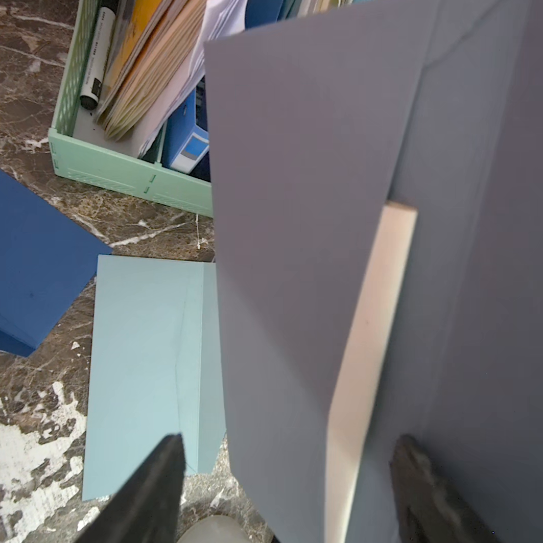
Input: Measure the sideways offset of the grey envelope at pixel (475, 101) from the jaws. [cm] Use signs: + is right.
Output: +3.7
Input: Vertically, in the tool's frame, how far is it from the tool tip's line to the grey envelope at pixel (475, 101)? [cm] Count down as positive.
Output: -8.4
